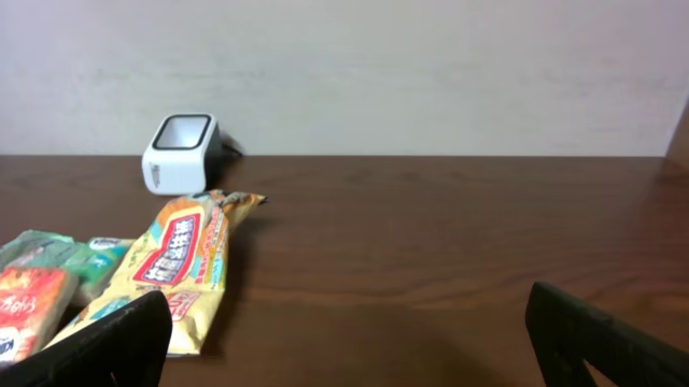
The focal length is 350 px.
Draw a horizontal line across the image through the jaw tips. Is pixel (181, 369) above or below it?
Below

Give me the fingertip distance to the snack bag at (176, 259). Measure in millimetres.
About 280 millimetres

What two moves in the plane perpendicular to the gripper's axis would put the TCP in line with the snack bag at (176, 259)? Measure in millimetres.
Left 156 millimetres; down 122 millimetres

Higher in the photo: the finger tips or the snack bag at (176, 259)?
The snack bag at (176, 259)

